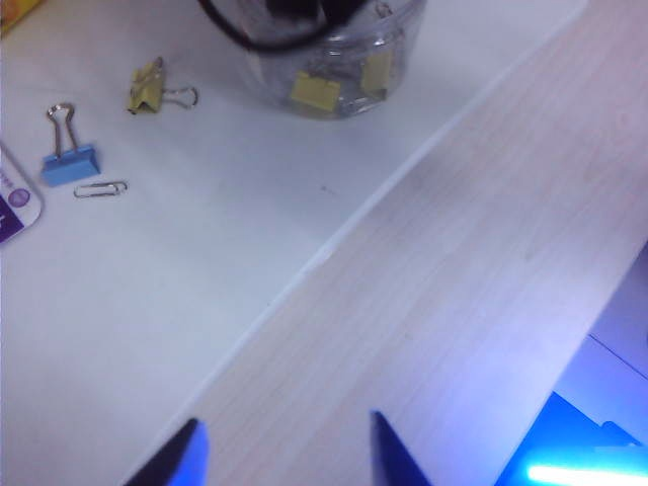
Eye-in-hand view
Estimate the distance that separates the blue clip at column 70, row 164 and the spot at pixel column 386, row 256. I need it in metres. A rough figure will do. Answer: It's about 0.19 metres.
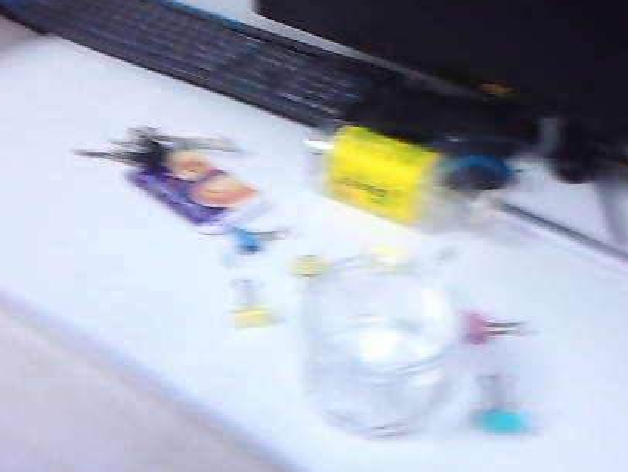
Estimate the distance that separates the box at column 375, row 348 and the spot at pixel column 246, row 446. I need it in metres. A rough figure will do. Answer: It's about 0.11 metres.
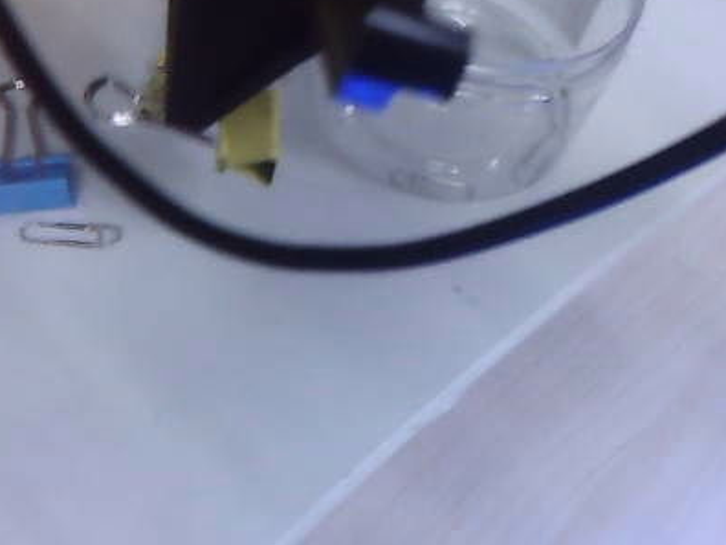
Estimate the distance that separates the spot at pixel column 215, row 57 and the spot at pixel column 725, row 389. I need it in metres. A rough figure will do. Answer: It's about 0.24 metres.
